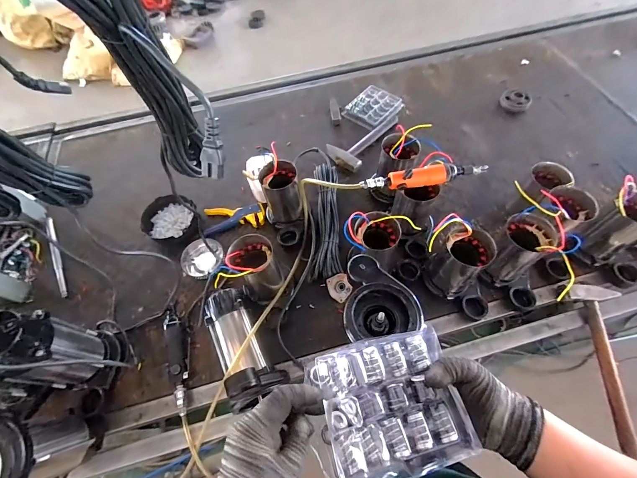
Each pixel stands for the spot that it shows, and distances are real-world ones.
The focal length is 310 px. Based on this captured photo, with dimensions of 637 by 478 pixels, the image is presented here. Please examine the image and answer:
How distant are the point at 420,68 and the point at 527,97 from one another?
15.13 inches

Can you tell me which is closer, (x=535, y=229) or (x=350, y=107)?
(x=535, y=229)

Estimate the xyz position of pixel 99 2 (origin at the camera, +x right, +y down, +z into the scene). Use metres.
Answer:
(-0.194, -0.210, 0.272)

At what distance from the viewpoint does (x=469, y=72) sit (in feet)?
3.794

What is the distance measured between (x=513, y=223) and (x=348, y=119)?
0.627 meters

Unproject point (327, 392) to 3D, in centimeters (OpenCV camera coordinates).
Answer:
(1.0, 18.2, 36.2)

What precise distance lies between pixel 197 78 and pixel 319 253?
2316 millimetres

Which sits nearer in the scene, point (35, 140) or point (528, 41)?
point (35, 140)

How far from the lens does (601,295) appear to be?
0.666 meters

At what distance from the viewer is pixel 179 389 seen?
2.059ft

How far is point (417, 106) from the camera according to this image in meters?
1.112

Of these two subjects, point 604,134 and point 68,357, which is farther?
point 604,134

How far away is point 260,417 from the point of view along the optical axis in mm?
289

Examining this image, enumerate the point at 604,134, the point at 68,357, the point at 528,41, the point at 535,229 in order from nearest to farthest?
the point at 68,357, the point at 535,229, the point at 604,134, the point at 528,41

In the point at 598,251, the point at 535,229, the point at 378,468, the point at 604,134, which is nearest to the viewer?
the point at 378,468

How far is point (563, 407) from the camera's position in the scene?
4.253ft

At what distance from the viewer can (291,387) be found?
314 mm

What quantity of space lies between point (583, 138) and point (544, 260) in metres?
0.601

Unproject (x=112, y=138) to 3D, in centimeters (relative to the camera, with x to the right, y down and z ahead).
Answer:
(-70.8, -34.6, 105.6)

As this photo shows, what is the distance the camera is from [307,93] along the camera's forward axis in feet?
3.707

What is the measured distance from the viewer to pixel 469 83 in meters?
1.129

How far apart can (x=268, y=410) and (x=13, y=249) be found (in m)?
0.941

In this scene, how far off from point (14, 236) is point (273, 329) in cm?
78.6
